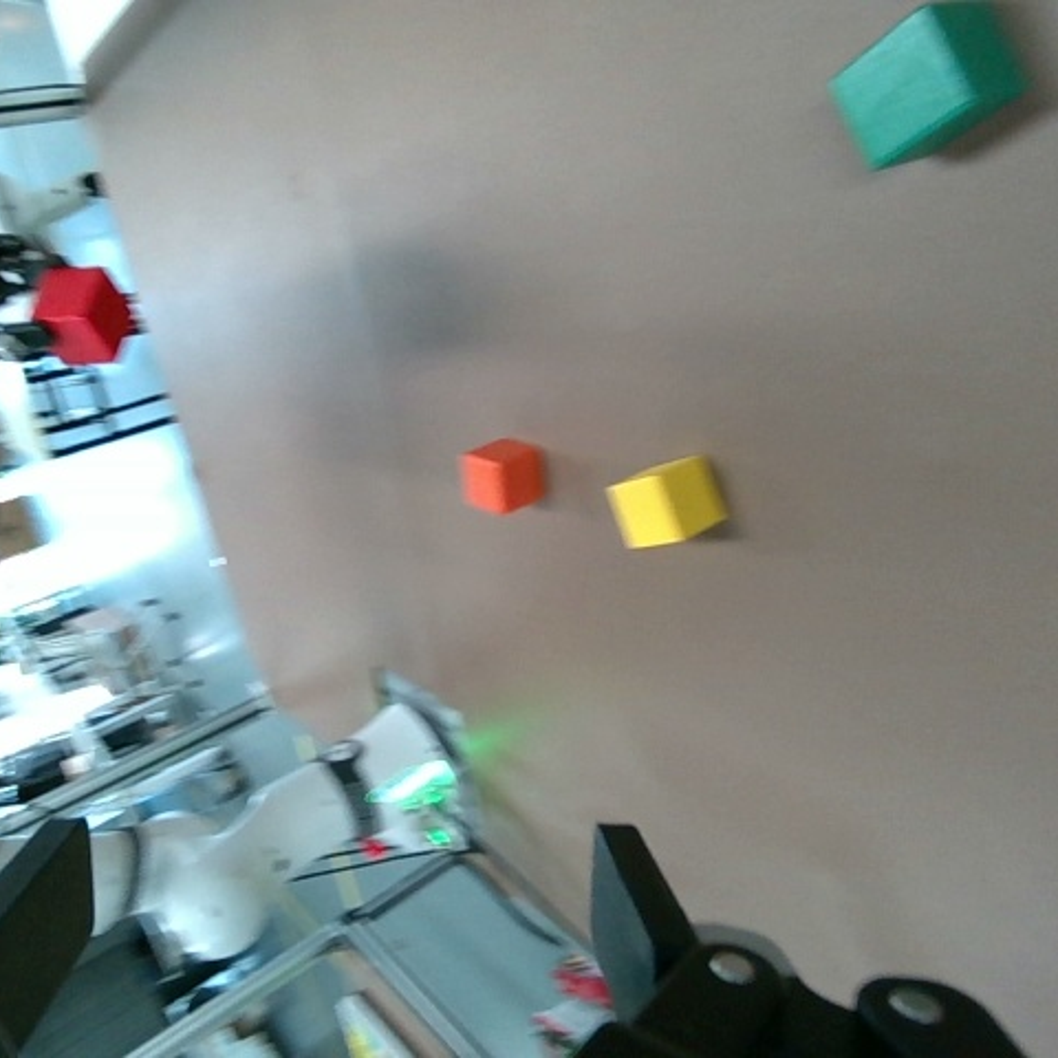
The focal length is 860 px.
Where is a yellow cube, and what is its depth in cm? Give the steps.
Pixel: (664, 505)
Opposite edges: (618, 522), (718, 485)
Size in the image = √((718 − 618)² + (522 − 485)²) = 107 px
True size ≈ 7.4 cm
Depth = focal length × true size / size in the image = 860 × 7.4 / 107 = 59.5 cm
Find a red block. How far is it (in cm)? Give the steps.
Pixel: (503, 472)
Opposite edges: (461, 476), (543, 476)
Size in the image = 543 − 461 = 82 px
True size ≈ 7.3 cm
Depth = focal length × true size / size in the image = 860 × 7.3 / 82 = 76.6 cm
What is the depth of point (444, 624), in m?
1.011
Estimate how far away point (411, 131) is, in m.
0.745
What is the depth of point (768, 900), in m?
0.714
